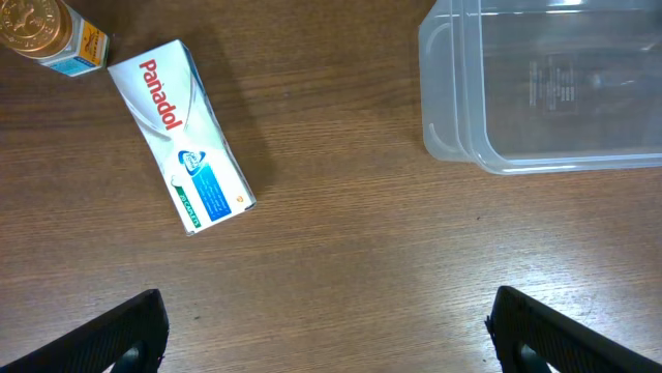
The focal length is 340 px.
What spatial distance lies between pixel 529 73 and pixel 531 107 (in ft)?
0.091

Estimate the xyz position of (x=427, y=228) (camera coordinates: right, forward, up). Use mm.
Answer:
(77, 272, -33)

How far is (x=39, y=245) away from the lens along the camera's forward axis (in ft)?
0.805

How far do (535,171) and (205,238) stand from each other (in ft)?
0.739

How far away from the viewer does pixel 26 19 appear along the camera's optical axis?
189mm

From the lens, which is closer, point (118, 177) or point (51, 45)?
point (51, 45)

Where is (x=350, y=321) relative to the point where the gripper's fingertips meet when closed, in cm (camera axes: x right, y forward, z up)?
(1.5, 17.4, -7.4)

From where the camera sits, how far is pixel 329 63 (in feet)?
0.847

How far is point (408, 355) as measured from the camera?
0.276 meters

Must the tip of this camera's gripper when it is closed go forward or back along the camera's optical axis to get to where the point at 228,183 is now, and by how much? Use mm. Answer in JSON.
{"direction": "forward", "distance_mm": 128}

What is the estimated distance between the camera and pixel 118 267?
0.251m

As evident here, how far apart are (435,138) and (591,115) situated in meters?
0.144

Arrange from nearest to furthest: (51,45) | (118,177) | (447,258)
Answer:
(51,45) → (118,177) → (447,258)

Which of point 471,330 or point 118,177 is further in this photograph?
point 471,330

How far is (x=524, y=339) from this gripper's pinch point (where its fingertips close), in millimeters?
50

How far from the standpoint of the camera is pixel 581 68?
277 millimetres

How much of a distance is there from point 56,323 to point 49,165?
118mm

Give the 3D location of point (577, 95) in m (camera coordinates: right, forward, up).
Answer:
(0.204, 0.277, 0.076)

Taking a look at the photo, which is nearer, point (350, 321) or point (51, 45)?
point (51, 45)

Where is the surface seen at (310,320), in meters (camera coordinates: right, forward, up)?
(-0.017, 0.266, -0.106)

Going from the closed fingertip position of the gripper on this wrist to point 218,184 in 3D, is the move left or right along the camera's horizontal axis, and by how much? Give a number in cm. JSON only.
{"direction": "left", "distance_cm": 7.5}

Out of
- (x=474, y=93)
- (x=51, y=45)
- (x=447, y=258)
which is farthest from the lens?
(x=447, y=258)

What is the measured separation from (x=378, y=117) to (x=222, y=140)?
11.8 centimetres

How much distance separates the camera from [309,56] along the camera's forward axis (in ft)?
0.842

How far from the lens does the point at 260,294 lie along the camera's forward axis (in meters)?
0.262

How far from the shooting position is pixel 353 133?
0.262 metres

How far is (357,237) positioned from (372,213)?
0.022 meters
